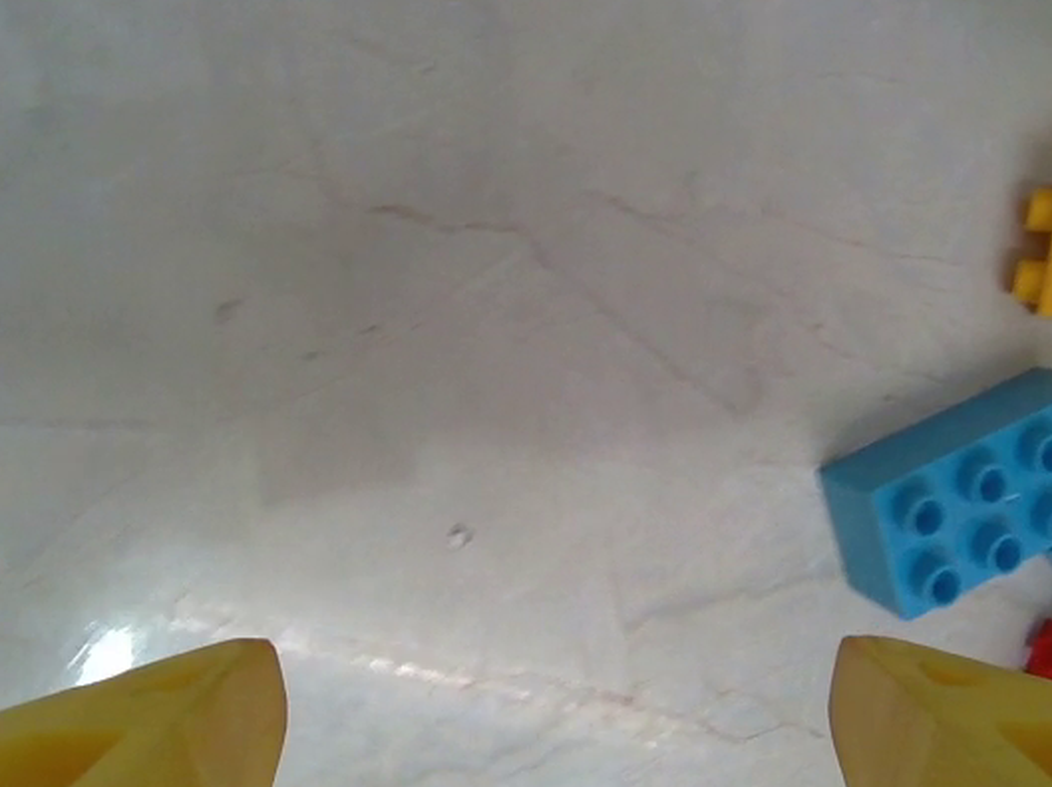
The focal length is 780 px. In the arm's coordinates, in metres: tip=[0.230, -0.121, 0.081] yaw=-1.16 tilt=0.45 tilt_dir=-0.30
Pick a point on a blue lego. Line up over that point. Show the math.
Blue lego: pixel (989, 511)
Going straight down, the gripper lands at: (455, 529)
Error right in the image ≈ 0.110 m
Error up in the image ≈ -0.001 m
Image right, in the arm's axes = (cos(yaw), sin(yaw)) = (cos(-1.16), sin(-1.16)) = (0.399, -0.917)
Image up, in the arm's axes = (-sin(yaw), cos(yaw)) = (0.917, 0.399)
Move = error right * image right + error up * image up = 0.110 * (0.399, -0.917) + (-0.001) * (0.917, 0.399) = (0.043, -0.101) m
Target = tip + move = (0.230, -0.121) + (0.043, -0.101) = (0.273, -0.222) m
Distance to move = sqrt(0.043^2 + (-0.101)^2) = 0.110 m
Lined up before moving (within 0.02 m)? 0.110 >= 0.02, so no
